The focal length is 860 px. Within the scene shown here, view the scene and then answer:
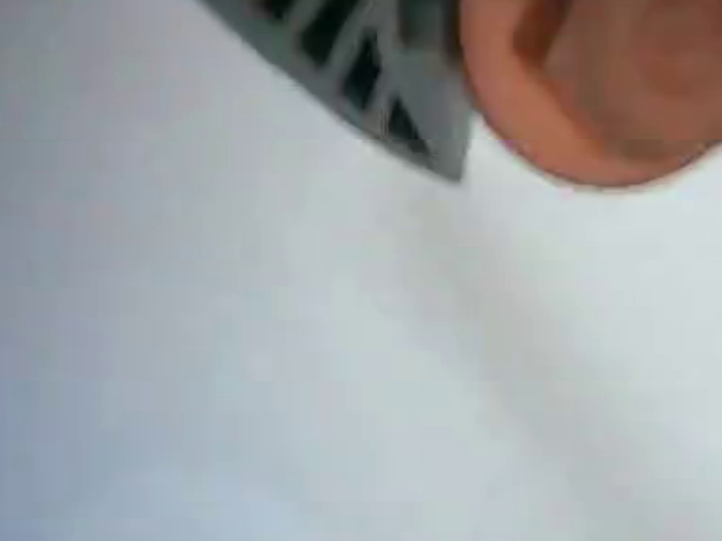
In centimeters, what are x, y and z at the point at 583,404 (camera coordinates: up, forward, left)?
(-2.9, 18.1, -4.8)

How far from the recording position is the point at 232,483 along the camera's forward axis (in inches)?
7.50

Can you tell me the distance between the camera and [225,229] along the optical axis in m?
0.169

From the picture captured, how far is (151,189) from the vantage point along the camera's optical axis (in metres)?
0.167

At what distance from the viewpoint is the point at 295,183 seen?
6.51 inches

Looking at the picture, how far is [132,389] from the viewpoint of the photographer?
0.600ft

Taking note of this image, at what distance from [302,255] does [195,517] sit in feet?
0.223

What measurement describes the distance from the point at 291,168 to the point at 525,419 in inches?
2.87

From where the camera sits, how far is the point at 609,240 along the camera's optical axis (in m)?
0.168

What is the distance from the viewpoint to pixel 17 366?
18.2 centimetres

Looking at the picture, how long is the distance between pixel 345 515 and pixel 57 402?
0.066m

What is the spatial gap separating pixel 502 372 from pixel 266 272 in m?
0.053

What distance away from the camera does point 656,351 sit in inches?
6.96

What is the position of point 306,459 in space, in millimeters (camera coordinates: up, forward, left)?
(-41, 188, 12)

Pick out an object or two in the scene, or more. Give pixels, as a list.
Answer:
- copper bolt [623, 29]
